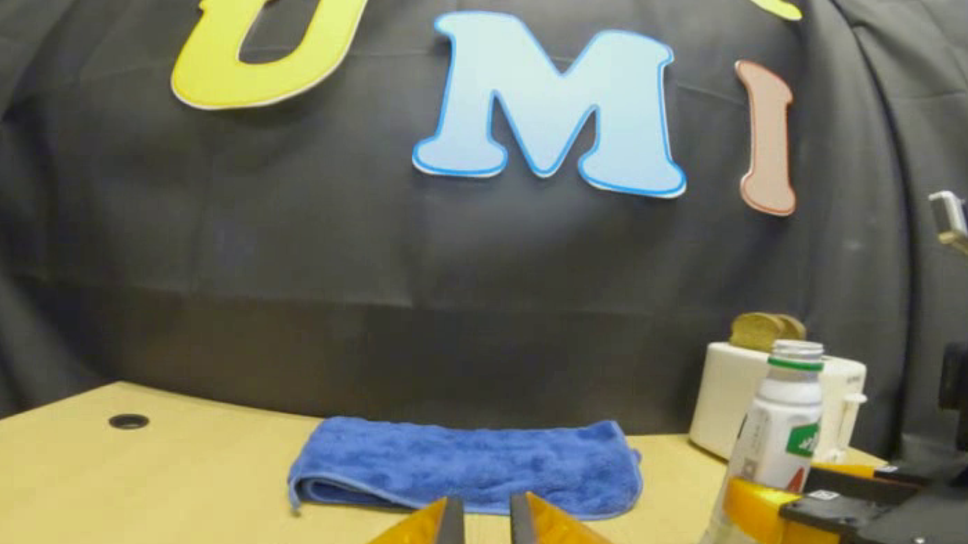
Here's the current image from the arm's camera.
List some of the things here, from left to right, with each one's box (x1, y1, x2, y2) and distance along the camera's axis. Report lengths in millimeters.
1. blue towel: [289, 417, 642, 520]; 450 mm
2. blue letter M: [412, 11, 686, 198]; 603 mm

